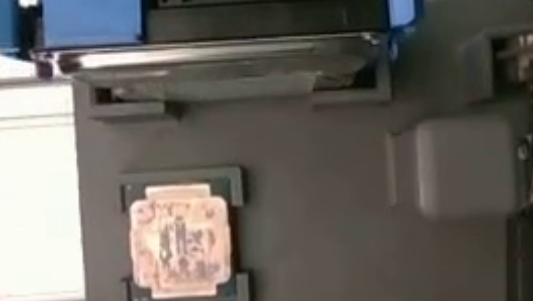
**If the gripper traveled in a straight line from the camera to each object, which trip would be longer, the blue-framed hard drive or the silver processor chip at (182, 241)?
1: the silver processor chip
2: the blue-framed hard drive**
1

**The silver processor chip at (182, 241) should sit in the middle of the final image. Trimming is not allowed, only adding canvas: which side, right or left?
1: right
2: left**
2

